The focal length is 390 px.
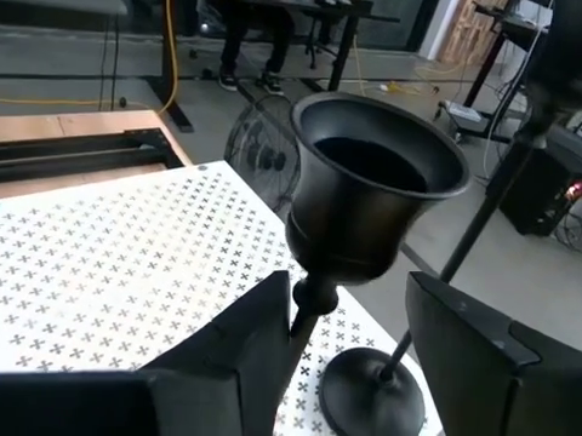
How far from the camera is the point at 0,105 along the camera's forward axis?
7.515ft

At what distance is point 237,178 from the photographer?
1.332ft

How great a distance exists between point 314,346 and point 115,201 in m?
0.209

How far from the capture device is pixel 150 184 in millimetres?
373

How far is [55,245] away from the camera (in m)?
0.297

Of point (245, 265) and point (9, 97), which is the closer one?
point (245, 265)

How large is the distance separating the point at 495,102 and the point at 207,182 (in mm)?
4249

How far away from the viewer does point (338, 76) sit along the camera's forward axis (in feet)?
11.153

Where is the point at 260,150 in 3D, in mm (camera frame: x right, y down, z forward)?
(-133, -300, 1763)

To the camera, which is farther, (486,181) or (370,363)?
(486,181)

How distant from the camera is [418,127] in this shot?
0.101m

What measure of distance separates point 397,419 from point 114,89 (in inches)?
117.94

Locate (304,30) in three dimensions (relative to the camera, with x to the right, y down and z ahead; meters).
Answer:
(0.158, -2.010, 4.191)

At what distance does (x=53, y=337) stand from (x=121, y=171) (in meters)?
0.432

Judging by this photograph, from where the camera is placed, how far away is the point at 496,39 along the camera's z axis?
3.156 metres

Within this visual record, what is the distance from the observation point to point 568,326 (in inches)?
71.74

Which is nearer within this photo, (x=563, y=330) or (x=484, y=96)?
(x=563, y=330)

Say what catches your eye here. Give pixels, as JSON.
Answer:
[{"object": "slim black metal candlestick", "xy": [374, 181]}]
